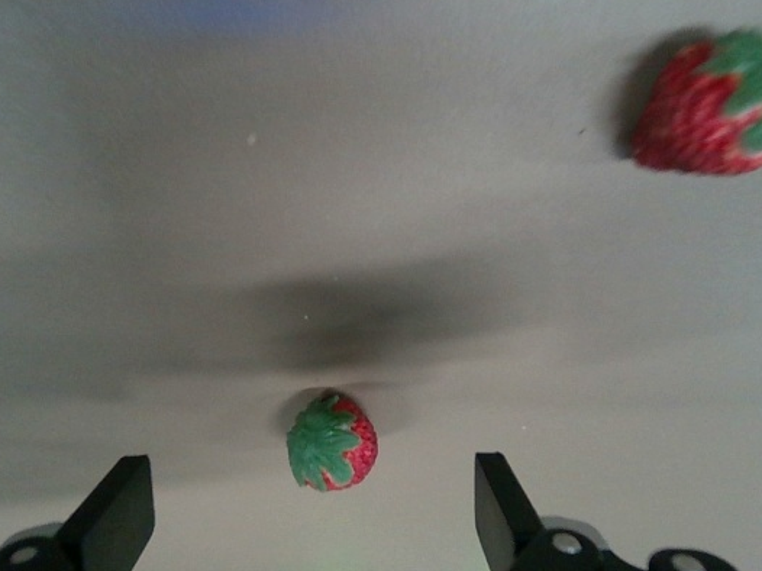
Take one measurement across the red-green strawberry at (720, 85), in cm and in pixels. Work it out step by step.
Real size ≈ 3.0 cm
Endpoints: (720, 38), (720, 174)
Size in the image = 174 − 38 = 136 px
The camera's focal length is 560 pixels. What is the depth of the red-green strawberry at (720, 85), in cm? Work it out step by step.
Depth = focal length × real size ÷ size in the image = 560 × 3.0 ÷ 136 = 12.4 cm
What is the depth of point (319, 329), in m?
0.181
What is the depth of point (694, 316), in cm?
18.5
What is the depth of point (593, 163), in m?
0.148
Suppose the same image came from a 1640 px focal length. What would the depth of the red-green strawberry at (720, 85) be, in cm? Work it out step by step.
Depth = focal length × real size ÷ size in the image = 1640 × 3.0 ÷ 136 = 36.2 cm
